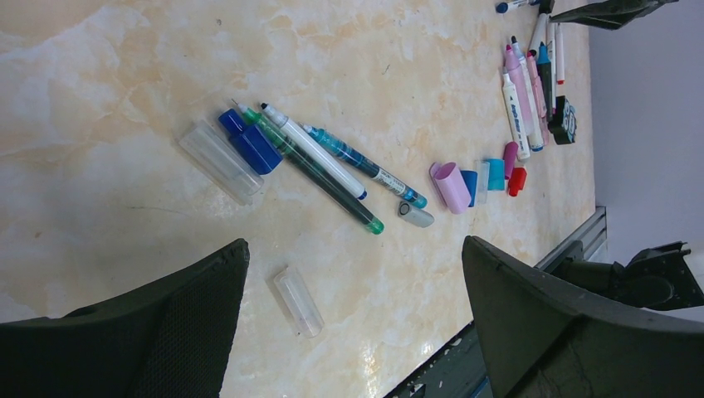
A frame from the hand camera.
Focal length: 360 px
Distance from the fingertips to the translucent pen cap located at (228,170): 7cm.
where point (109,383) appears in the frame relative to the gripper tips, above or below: Below.
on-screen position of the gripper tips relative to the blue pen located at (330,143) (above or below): Below.
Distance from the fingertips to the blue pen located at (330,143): 8cm.
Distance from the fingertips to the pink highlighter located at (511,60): 33cm.
